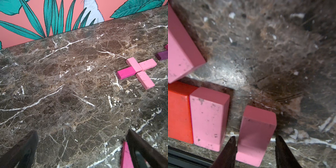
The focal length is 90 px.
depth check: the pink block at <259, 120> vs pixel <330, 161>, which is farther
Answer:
Pixel <330, 161>.
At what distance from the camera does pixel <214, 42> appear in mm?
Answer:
72 mm.
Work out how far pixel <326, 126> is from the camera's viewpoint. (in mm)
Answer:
84 mm.
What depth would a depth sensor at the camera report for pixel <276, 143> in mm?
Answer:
83 mm.
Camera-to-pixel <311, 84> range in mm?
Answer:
72 mm.
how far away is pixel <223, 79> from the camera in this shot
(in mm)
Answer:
83 mm.
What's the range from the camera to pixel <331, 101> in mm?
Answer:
74 mm.
